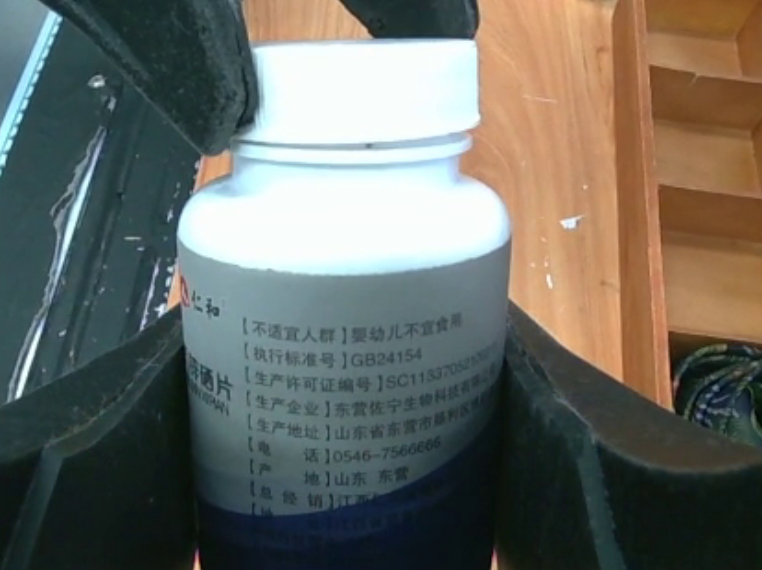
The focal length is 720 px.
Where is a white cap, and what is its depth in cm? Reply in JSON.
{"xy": [354, 92], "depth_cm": 8.8}
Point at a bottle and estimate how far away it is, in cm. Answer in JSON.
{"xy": [345, 262], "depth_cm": 8.7}
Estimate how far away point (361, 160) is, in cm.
8.9
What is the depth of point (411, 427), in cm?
9.3
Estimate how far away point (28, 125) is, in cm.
44.5
